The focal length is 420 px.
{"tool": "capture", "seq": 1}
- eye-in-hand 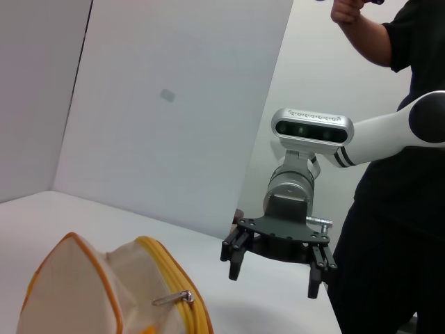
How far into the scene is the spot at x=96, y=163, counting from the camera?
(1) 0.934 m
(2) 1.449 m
(1)
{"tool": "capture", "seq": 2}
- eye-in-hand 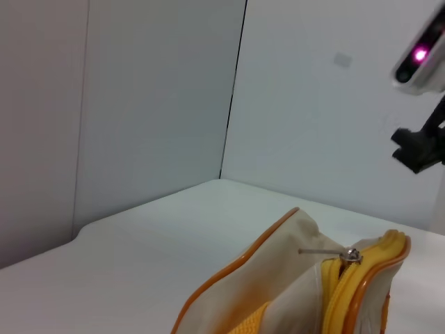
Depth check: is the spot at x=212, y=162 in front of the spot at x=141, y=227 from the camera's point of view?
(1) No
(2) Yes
(1)
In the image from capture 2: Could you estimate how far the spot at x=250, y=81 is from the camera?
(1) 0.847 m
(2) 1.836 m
(1)
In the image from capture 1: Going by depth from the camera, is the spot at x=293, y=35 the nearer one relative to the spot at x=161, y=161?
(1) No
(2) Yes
(1)
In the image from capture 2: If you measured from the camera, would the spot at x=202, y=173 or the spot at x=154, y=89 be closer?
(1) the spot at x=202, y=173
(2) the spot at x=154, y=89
(2)
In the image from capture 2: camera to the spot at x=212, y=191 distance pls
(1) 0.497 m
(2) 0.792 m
(2)
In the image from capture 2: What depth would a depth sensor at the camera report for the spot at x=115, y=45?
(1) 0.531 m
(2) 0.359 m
(1)
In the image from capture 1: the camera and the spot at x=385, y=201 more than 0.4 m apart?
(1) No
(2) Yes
(2)
